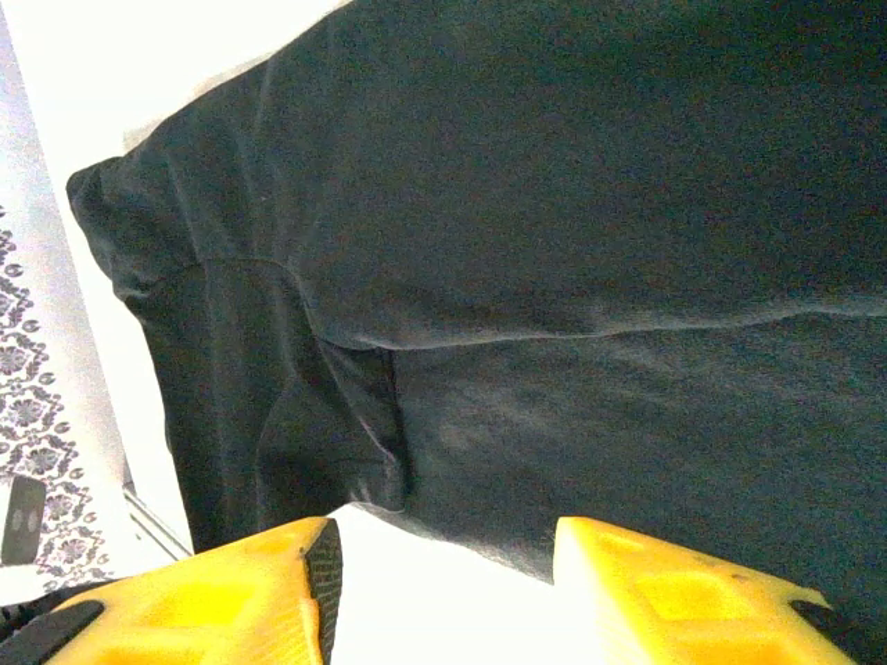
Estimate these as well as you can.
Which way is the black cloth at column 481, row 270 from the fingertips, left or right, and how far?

Right 0.013 metres.

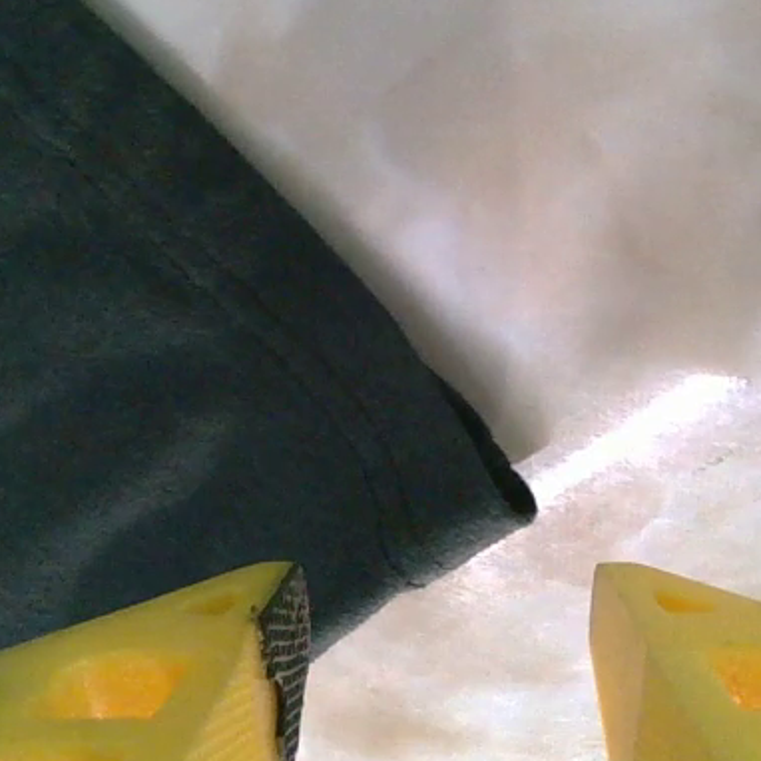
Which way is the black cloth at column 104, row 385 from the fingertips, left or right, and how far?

Left 0.060 metres.

